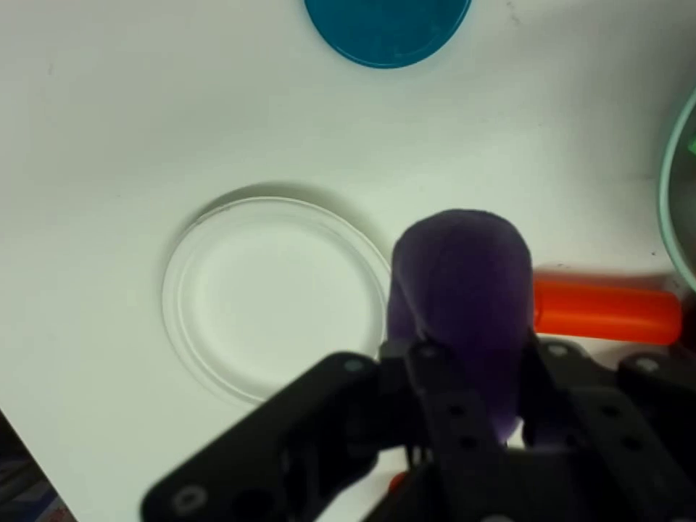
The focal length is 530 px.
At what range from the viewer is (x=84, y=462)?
488mm

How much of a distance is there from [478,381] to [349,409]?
3.7 centimetres

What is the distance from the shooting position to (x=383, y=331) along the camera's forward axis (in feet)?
1.254

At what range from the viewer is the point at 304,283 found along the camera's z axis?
38.7cm

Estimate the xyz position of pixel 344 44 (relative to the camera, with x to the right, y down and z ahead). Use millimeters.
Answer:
(-2, -130, 320)

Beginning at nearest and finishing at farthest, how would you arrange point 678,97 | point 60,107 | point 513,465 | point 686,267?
point 513,465 < point 686,267 < point 678,97 < point 60,107

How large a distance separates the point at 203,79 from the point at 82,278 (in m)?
0.184

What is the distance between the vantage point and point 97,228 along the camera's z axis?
0.395 m

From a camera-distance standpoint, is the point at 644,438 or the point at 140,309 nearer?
the point at 644,438

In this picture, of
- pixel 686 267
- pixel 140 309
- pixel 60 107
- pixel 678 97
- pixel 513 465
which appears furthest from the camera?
pixel 140 309

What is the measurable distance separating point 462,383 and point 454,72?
0.261 metres

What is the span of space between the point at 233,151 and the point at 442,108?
0.141 meters

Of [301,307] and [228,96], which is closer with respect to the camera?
[228,96]

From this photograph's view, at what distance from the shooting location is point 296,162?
357mm

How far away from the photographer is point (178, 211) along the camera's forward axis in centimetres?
38.2

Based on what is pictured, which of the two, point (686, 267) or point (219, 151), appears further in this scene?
point (219, 151)

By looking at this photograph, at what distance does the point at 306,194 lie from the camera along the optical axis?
36.5 centimetres

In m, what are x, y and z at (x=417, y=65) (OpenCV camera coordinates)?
(0.043, -0.120, 0.325)

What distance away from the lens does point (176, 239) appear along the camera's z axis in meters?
0.390

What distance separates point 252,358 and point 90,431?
17.7cm

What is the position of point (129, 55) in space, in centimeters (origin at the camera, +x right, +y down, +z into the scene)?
(-14.0, -13.2, 34.5)

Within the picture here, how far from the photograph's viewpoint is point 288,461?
95mm
